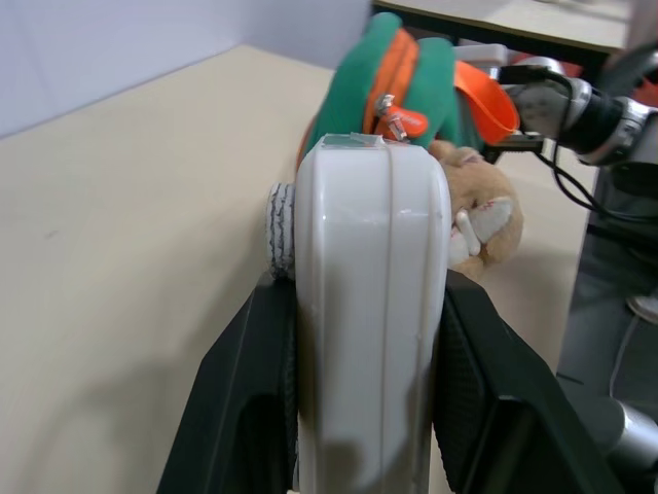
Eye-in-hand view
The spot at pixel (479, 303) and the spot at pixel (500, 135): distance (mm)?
267
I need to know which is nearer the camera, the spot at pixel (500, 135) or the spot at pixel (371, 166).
spot at pixel (371, 166)
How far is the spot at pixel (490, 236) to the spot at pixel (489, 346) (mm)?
201
